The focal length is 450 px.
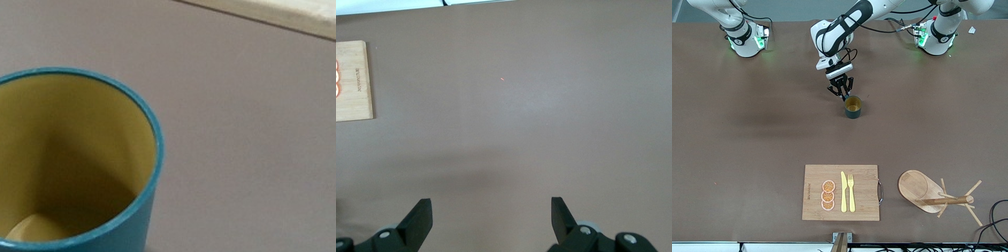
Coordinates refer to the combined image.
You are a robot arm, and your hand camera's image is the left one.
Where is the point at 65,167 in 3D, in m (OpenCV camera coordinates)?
(-0.048, 0.019, 0.203)

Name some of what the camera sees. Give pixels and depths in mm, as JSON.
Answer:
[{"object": "small teal-green cup", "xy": [46, 211], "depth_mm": 221}]

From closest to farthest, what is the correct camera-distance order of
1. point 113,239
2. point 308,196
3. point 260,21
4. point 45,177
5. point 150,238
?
point 113,239
point 45,177
point 150,238
point 308,196
point 260,21

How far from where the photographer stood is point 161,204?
25.6cm

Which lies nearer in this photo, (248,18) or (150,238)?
(150,238)

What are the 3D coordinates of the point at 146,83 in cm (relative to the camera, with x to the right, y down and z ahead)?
(-1.6, -3.0, 32.9)

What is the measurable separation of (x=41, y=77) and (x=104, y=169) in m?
0.052

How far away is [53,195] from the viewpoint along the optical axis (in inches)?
8.46

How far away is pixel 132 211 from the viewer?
0.442ft

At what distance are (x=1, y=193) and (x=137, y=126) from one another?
0.245 feet

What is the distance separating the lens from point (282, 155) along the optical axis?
0.954ft

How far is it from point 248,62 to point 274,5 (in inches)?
2.49

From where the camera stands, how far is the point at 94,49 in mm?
353

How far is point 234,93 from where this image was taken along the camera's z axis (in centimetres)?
32.8

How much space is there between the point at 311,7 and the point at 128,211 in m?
0.303

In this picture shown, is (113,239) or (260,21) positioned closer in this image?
(113,239)

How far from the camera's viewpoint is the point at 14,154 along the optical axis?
0.609ft

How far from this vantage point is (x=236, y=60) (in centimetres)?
35.5
